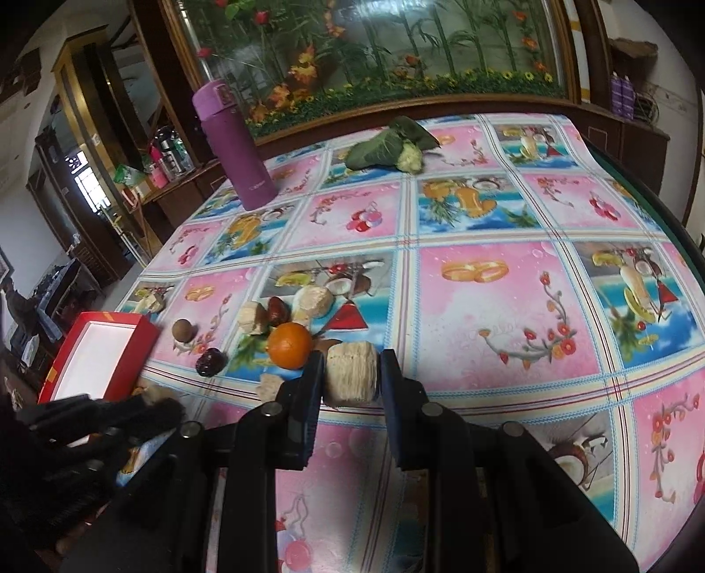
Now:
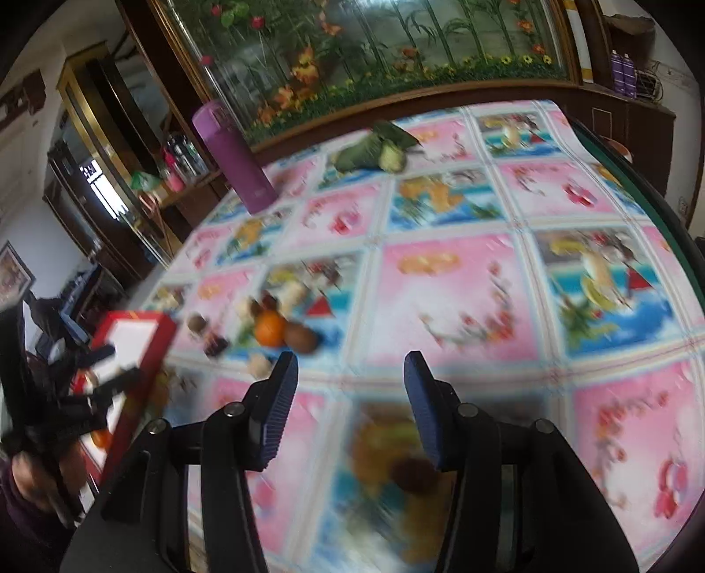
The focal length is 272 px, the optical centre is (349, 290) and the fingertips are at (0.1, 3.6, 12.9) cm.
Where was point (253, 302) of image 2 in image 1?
[259, 307]
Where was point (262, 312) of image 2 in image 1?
[273, 320]
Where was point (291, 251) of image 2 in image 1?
[301, 250]
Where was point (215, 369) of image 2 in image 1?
[210, 390]
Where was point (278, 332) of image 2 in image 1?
[300, 345]
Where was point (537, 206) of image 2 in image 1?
[569, 217]
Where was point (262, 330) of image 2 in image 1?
[276, 342]
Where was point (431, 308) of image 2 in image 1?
[487, 320]
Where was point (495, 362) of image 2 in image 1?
[561, 377]
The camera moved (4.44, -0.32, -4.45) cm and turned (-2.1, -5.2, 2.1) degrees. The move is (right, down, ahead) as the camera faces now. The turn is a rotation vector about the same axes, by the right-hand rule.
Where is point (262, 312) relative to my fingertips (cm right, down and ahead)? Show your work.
Same point in image 1: (273, 320)
Lens distortion: small
Corrected for the turn = (273, 320) rotated by (2.1, 5.2, -2.1) degrees = (300, 312)
Shift in x = 300 - 262 = 38 px
Pixels from centre = 300 - 349 = -49 px
Depth = (focal length · move right - pixels from centre · move ahead) / shift = (272 · 4.44 - (-49) · (-4.45)) / 38 = (1207.68 - 218.05) / 38 = 989.63 / 38 = 26.0 cm
Right of the camera ≈ -8.6 cm
Down from the camera ≈ 2.1 cm
From the fingertips = (right, down, depth) - fingertips = (-8.6, 2.1, 26.0) - (0.1, 3.6, 12.9) = (-8.7, -1.5, 13.1) cm
Between the fingers? no
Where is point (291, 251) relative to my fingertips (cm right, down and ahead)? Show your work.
Same point in image 1: (301, 250)
Lens distortion: small
Corrected for the turn = (301, 250) rotated by (2.1, 5.2, -2.1) degrees = (324, 242)
Shift in x = 324 - 291 = 33 px
Pixels from centre = 324 - 349 = -25 px
Depth = (focal length · move right - pixels from centre · move ahead) / shift = (272 · 4.44 - (-25) · (-4.45)) / 33 = (1207.68 - 111.25) / 33 = 1096.43 / 33 = 33.2 cm
Right of the camera ≈ -7.2 cm
Down from the camera ≈ -4.9 cm
From the fingertips = (right, down, depth) - fingertips = (-7.2, -4.9, 33.2) - (0.1, 3.6, 12.9) = (-7.3, -8.5, 20.3) cm
Between the fingers? no
